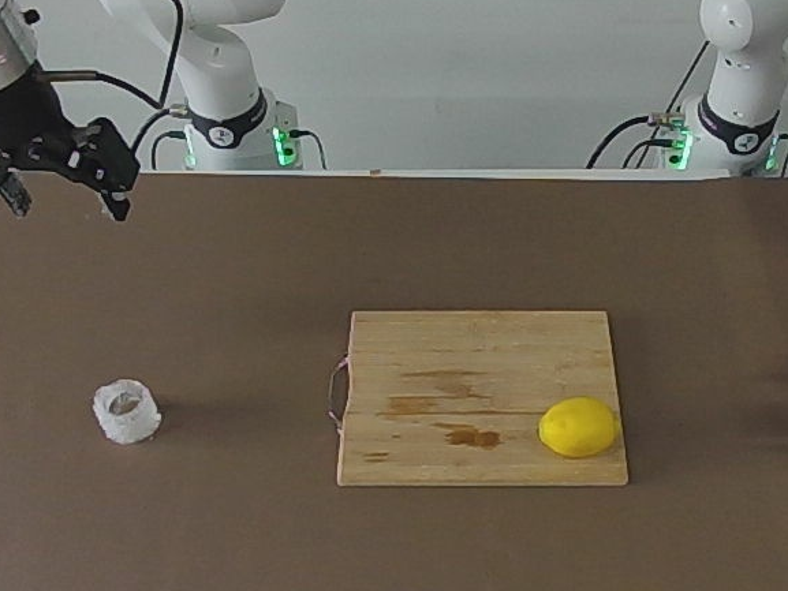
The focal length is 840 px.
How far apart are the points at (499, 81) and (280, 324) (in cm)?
100.5
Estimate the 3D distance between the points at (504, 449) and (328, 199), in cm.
48.5
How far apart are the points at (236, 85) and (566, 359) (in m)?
0.645
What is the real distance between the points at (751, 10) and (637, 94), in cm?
83.6
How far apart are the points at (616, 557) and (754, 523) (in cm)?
16.3
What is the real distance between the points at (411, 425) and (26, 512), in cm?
43.6
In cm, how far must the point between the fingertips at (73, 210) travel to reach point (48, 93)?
14.0
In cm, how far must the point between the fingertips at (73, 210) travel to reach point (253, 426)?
34.7
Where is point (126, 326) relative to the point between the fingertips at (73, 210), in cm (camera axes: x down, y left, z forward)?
10.1, 8.7, 33.2
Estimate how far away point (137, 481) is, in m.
0.953
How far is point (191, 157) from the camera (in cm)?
137.6
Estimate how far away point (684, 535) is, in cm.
92.5
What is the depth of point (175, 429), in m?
0.995
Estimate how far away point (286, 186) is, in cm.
124.2
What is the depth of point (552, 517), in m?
0.934
